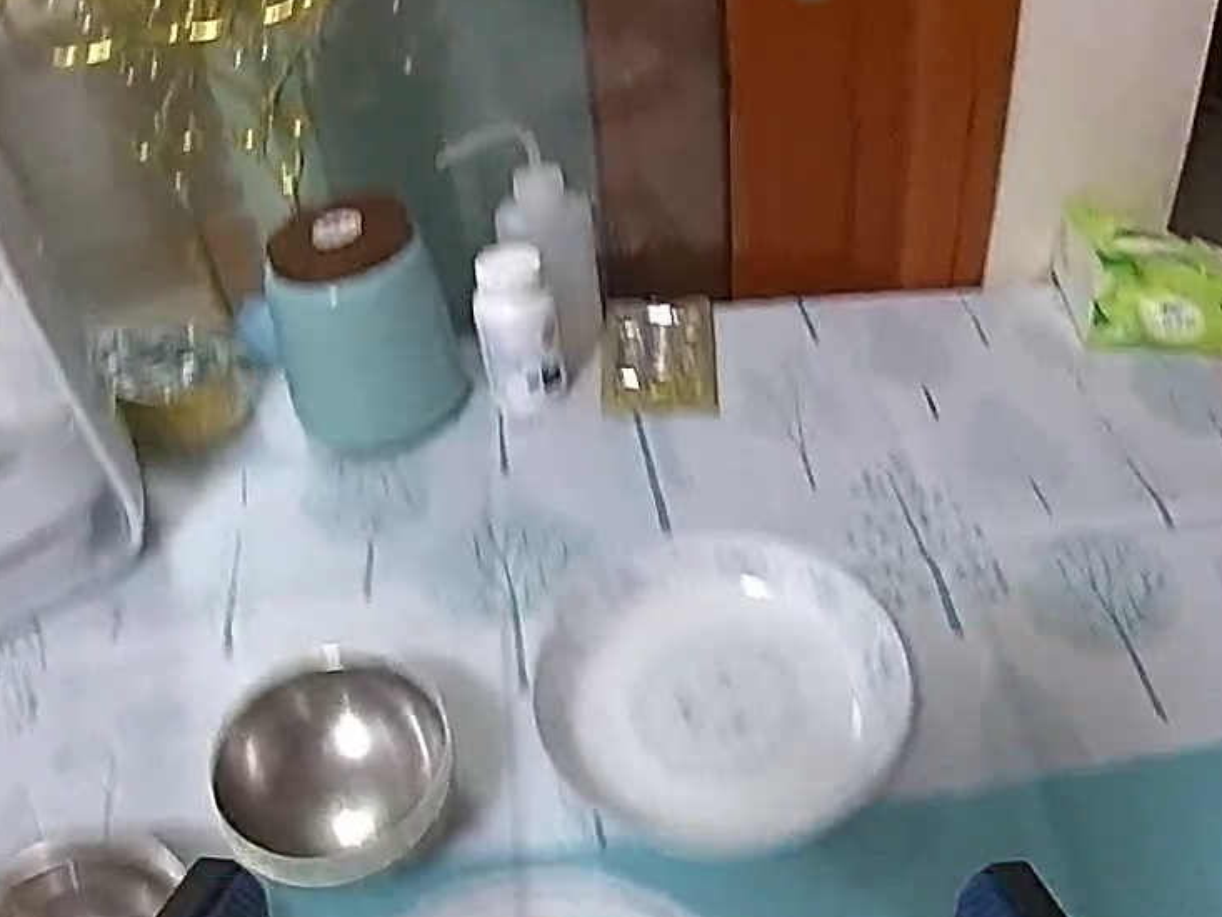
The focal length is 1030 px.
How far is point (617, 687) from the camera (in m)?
0.508
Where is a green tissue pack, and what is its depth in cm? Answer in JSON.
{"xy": [1151, 277], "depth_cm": 62.1}
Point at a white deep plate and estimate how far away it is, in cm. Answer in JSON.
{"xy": [721, 694], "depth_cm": 50.1}
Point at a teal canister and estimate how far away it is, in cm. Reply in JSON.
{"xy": [367, 327], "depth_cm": 56.2}
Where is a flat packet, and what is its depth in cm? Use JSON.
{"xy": [662, 360], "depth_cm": 65.6}
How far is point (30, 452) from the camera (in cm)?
49.2
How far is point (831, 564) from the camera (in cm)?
50.8
